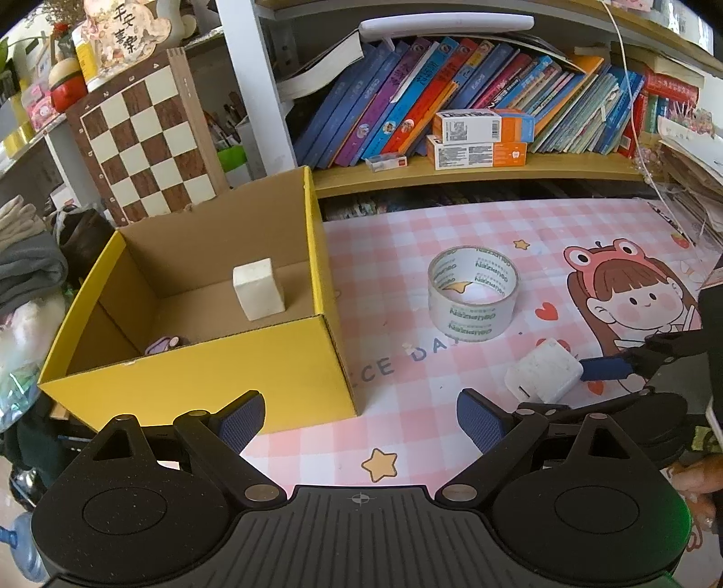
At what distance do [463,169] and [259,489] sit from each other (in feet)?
1.571

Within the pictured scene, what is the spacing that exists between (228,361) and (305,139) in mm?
399

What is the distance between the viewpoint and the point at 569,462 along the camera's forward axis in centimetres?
6.1

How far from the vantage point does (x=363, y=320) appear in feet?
1.065

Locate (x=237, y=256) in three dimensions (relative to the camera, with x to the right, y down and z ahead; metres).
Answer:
(-0.145, -0.066, 0.371)

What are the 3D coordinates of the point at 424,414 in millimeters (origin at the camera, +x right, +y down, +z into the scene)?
(48, 78, 248)

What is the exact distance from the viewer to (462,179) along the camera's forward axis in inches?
17.42

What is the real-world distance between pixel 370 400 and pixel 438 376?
5.9 centimetres

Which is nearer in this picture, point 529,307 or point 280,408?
point 280,408

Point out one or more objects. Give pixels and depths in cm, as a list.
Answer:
- white block [259,288]: 31.1 cm
- wooden shelf [475,174]: 43.7 cm
- white charger plug [542,371]: 22.4 cm
- yellow cardboard box [271,362]: 18.7 cm
- chessboard [145,136]: 25.6 cm

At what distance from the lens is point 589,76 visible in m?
0.361

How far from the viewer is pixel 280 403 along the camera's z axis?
0.221 meters

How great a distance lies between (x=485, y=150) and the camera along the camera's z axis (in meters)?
0.420

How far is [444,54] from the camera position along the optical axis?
1.193 ft

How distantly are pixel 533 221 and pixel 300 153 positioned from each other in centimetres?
35.4

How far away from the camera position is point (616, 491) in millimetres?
47

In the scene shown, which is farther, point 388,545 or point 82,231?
point 82,231

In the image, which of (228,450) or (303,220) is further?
(303,220)
